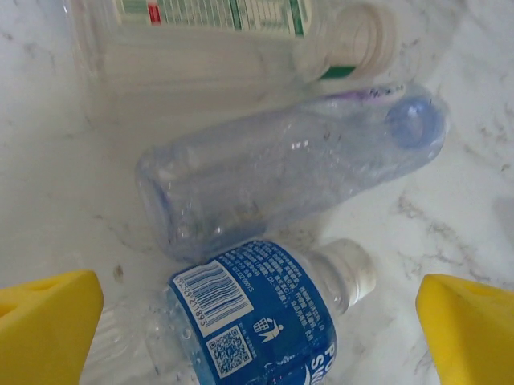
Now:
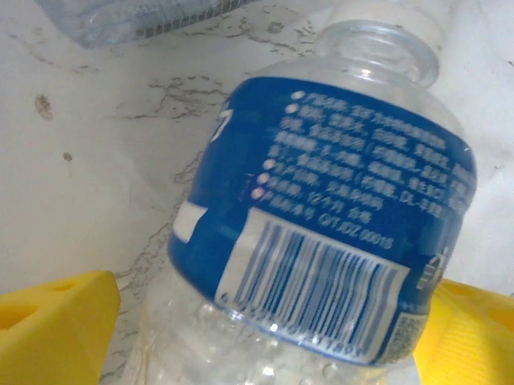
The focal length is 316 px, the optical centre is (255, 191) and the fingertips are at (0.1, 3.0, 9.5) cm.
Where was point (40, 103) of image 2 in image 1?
[117, 271]
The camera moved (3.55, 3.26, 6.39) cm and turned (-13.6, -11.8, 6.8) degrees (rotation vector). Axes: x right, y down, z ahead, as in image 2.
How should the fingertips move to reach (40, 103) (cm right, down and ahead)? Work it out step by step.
Same point in image 1: (117, 271)
Lens distortion: small
With the camera's turn undone = (117, 271) rotated by (13.6, 11.8, -6.8) degrees = (197, 202)
Disparity in x = 197 - 40 = 157 px
Pixels from centre = 197 - 255 = -58 px
Depth = (focal length * move right - pixels from centre * move ahead) / disparity = (316 * 3.55 - (-58) * 6.39) / 157 = (1121.8 - (-370.62)) / 157 = 1492.42 / 157 = 9.5 cm
Right of the camera ~ -6.6 cm
Down from the camera ~ -2.7 cm
Offset = (right, down, depth) - fingertips = (-6.6, -2.7, 9.5) - (0.1, 3.0, 9.5) = (-6.7, -5.7, 0.0) cm
Between the fingers? no
